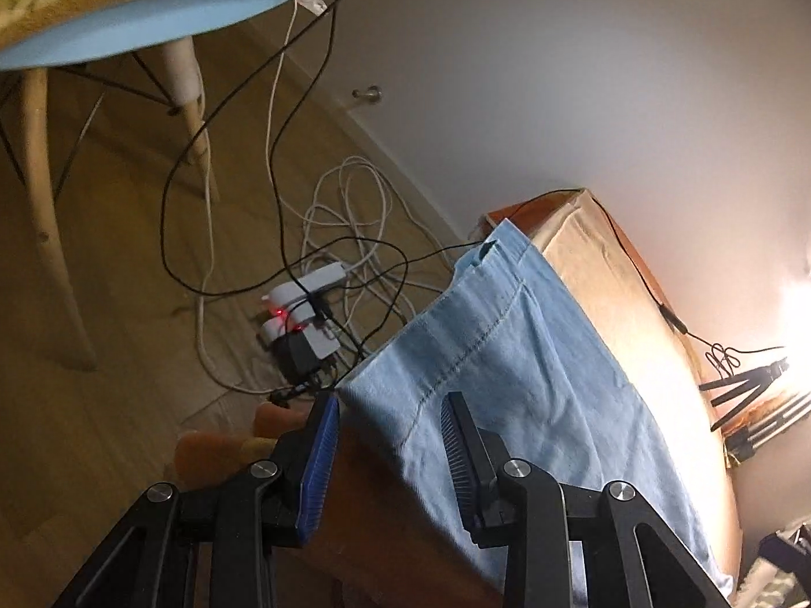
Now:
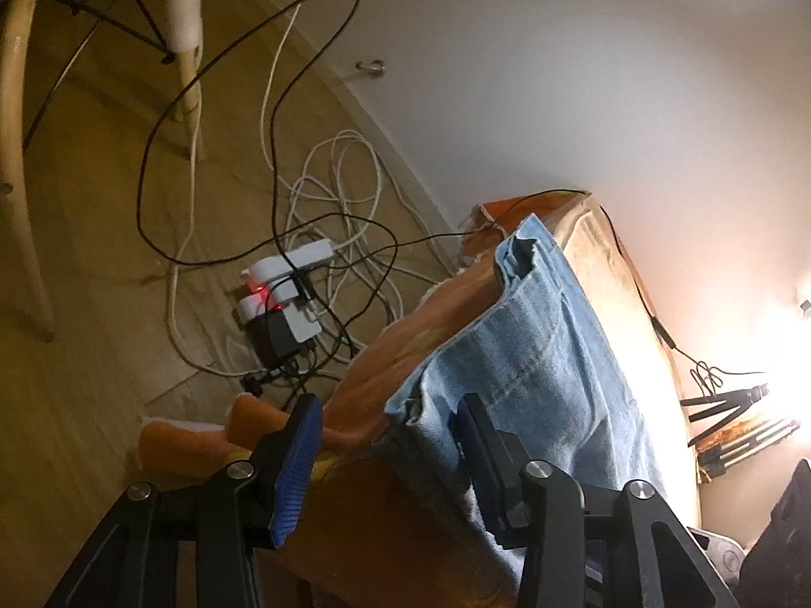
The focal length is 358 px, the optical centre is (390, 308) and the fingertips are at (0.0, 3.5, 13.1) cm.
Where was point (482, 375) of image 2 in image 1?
[432, 362]
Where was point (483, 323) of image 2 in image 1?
[429, 312]
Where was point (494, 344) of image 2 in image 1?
[440, 329]
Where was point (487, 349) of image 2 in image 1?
[434, 333]
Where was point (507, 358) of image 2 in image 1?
[454, 340]
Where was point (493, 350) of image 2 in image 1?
[440, 334]
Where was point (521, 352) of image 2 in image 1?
[466, 334]
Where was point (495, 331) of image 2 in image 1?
[440, 318]
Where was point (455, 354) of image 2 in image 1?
[408, 341]
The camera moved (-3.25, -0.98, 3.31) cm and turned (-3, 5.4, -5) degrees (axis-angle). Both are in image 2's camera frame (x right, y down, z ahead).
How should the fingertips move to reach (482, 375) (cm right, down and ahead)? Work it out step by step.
Same point in image 1: (432, 362)
Lens distortion: small
With the camera's turn undone = (432, 362) rotated by (3, -5.4, 5) degrees = (394, 345)
Shift in x = 394 − 482 = -88 px
Pixels from centre = 394 − 390 = 4 px
Depth = (focal length × move right − pixels from centre × move ahead) ÷ shift = (358 × (-3.25) − 4 × 3.31) ÷ (-88) = (-1163.5 − 13.24) ÷ (-88) = -1176.74 ÷ (-88) = 13.4 cm
Right of the camera = (x − centre x) × depth ÷ focal length = (482 − 390) × 13.4 ÷ 358 = 3.4 cm
Down from the camera = (y − centre y) × depth ÷ focal length = (375 − 308) × 13.4 ÷ 358 = 2.5 cm
Offset = (right, down, depth) − fingertips = (3.4, 2.5, 13.4) − (0.0, 3.5, 13.1) = (3.4, -1.0, 0.3) cm
Between the fingers? maybe
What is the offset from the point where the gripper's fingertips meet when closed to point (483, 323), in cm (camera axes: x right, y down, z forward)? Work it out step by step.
Same point in image 1: (429, 312)
Lens distortion: small
With the camera's turn undone = (429, 312) rotated by (3, -5.4, 5) degrees = (395, 295)
Shift in x = 395 − 483 = -88 px
Pixels from centre = 395 − 390 = 5 px
Depth = (focal length × move right − pixels from centre × move ahead) ÷ shift = (358 × (-3.25) − 5 × 3.31) ÷ (-88) = (-1163.5 − 16.55) ÷ (-88) = -1180.05 ÷ (-88) = 13.4 cm
Right of the camera = (x − centre x) × depth ÷ focal length = (483 − 390) × 13.4 ÷ 358 = 3.5 cm
Down from the camera = (y − centre y) × depth ÷ focal length = (323 − 308) × 13.4 ÷ 358 = 0.6 cm
Offset = (right, down, depth) − fingertips = (3.5, 0.6, 13.4) − (0.0, 3.5, 13.1) = (3.5, -2.9, 0.3) cm
Between the fingers? no
